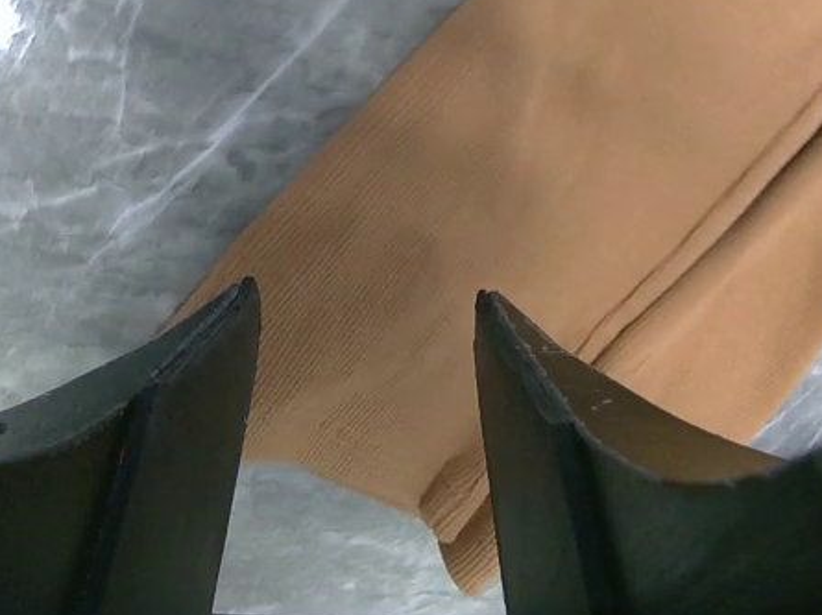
How far forward along the gripper's axis does the tan cloth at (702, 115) sit relative to the gripper's fingertips, in millimeters? No need to be exact. Just the number. -> 63
Relative to the hand, does the tan cloth fall on the left or right? -> right
